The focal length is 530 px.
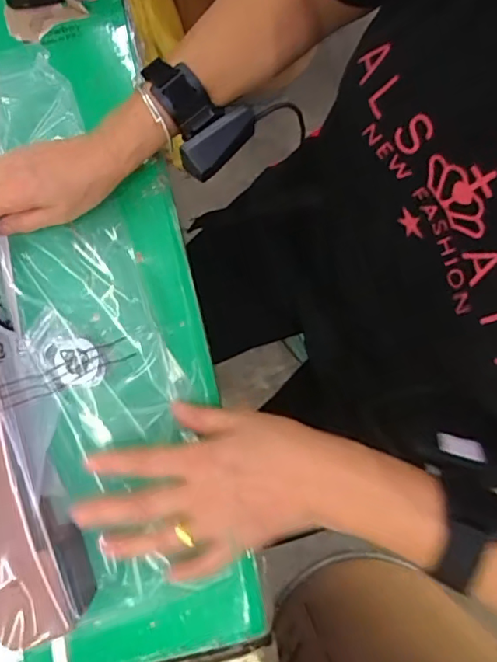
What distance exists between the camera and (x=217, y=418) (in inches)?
16.36

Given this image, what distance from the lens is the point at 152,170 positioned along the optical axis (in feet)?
1.479

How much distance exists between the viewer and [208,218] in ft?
1.986

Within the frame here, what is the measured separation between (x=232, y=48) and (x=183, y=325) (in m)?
0.229

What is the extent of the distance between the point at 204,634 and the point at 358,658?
384 millimetres

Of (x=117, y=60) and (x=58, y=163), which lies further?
(x=117, y=60)

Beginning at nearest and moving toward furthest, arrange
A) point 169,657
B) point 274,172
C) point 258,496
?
point 258,496 → point 169,657 → point 274,172

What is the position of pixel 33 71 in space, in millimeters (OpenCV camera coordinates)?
(-194, -235, 430)

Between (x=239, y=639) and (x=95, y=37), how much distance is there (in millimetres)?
518

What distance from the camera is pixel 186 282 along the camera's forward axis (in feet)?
1.499

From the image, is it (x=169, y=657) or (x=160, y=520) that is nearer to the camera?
(x=160, y=520)

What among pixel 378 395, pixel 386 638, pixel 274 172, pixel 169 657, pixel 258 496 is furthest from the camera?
pixel 386 638

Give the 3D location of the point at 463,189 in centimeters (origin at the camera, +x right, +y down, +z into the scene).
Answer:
(10.2, -7.1, 26.4)

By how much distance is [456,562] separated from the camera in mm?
362

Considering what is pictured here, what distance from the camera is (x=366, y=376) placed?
19.67 inches

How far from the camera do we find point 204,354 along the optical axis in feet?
1.502

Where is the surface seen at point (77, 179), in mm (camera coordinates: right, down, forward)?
(-137, -121, 398)

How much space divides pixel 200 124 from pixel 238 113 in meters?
0.033

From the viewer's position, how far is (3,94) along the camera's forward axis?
42.0 cm

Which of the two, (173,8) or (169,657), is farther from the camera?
(173,8)

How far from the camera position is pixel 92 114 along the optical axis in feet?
1.478

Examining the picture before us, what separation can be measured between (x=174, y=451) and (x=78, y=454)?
86mm

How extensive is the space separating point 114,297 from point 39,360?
0.262 feet
